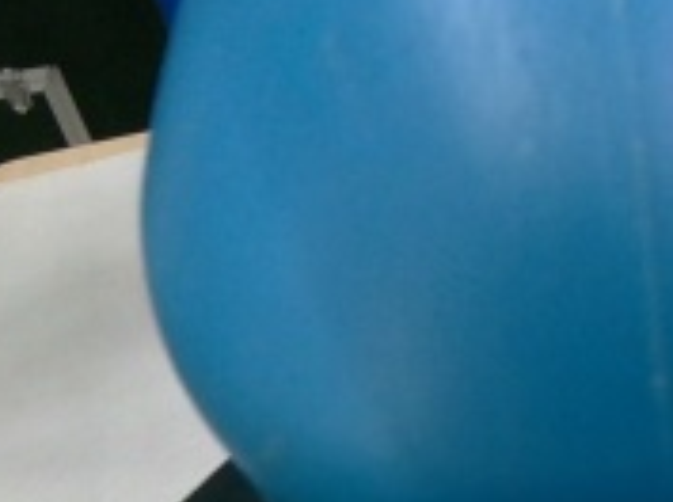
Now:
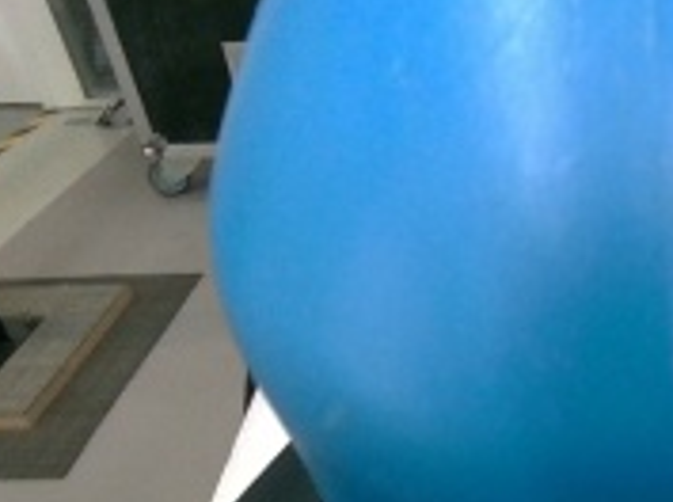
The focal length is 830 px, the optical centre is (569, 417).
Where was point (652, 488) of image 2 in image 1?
moved
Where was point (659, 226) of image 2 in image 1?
moved
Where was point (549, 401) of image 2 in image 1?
moved
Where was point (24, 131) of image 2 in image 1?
out of view
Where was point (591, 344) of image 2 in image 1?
moved
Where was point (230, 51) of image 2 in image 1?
out of view
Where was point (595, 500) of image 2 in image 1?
moved
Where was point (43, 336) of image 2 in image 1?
out of view
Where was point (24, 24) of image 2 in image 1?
out of view
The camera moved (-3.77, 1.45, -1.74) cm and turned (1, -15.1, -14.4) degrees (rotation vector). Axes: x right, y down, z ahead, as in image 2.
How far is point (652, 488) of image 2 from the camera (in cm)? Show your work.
In image 1: it moved, so can't triangulate
Depth ≈ 4.1 cm
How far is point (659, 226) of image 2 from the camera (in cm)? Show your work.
In image 1: it moved, so can't triangulate
Depth ≈ 3.6 cm
